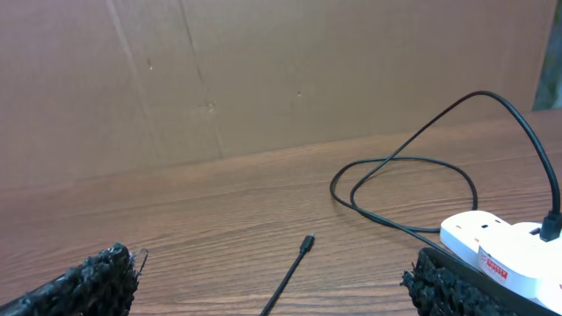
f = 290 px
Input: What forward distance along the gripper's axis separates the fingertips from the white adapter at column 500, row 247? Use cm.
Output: approximately 12.0 centimeters
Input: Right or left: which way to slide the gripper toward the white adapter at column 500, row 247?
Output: right
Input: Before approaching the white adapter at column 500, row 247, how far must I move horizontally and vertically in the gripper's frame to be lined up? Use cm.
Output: right: 19.3 centimeters, then down: 10.2 centimeters
